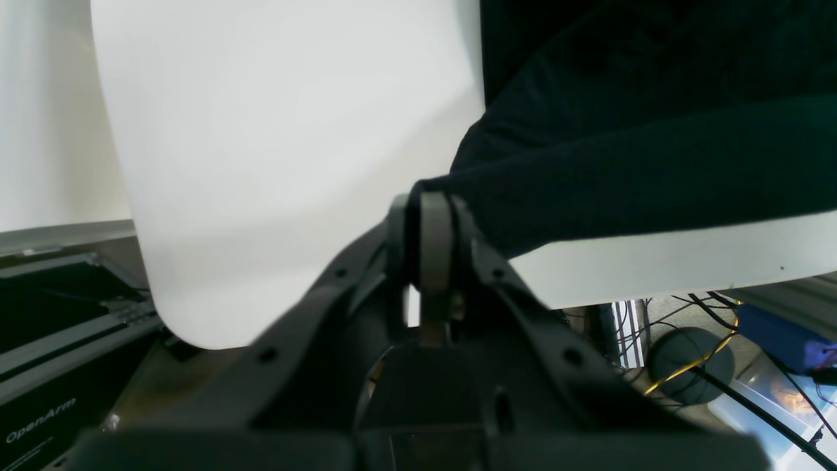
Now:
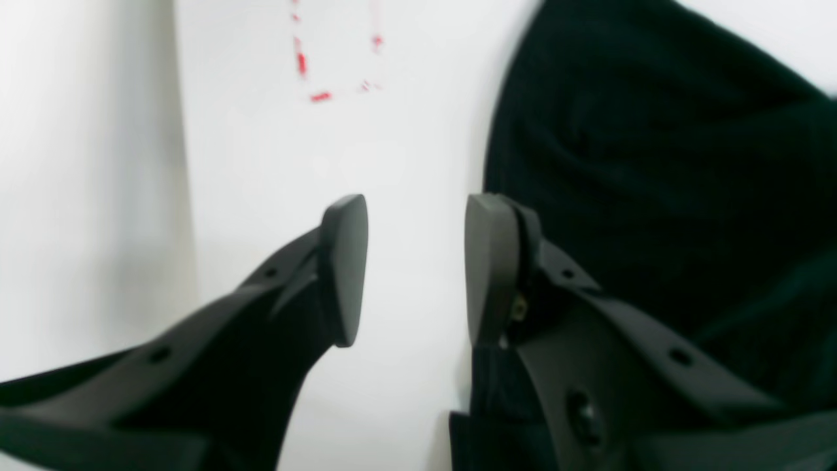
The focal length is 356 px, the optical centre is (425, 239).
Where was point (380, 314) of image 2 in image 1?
[352, 103]
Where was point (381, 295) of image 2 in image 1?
[353, 81]
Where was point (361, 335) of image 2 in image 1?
[332, 131]
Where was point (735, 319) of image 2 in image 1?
[697, 61]
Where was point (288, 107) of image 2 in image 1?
out of view
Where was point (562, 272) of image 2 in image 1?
on the gripper
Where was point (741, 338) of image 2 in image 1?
[700, 78]
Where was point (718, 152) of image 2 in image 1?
out of view
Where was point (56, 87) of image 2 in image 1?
out of view
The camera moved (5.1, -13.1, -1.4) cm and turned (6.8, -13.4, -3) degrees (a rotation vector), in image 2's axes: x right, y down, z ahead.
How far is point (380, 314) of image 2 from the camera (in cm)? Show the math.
Match in image 1: (352, 103)
Lens distortion: small
Corrected for the turn = (352, 103) rotated by (-6.8, 13.4, 3) degrees = (443, 150)
Shift in y = 150 − 314 = -164 px
Pixels from centre = 150 − 239 = -89 px
Depth = (focal length × move down − pixels from centre × move ahead) / shift = (356 × (-13.1) − (-89) × (-1.4)) / (-164) = (-4663.6 − 124.6) / (-164) = -4788.2 / (-164) = 29.2 cm
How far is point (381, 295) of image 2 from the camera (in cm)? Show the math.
Match in image 1: (353, 81)
Lens distortion: small
Corrected for the turn = (353, 81) rotated by (-6.8, 13.4, 3) degrees = (445, 130)
Shift in y = 130 − 295 = -165 px
Pixels from centre = 130 − 239 = -109 px
Depth = (focal length × move down − pixels from centre × move ahead) / shift = (356 × (-13.1) − (-109) × (-1.4)) / (-165) = (-4663.6 − 152.6) / (-165) = -4816.2 / (-165) = 29.2 cm
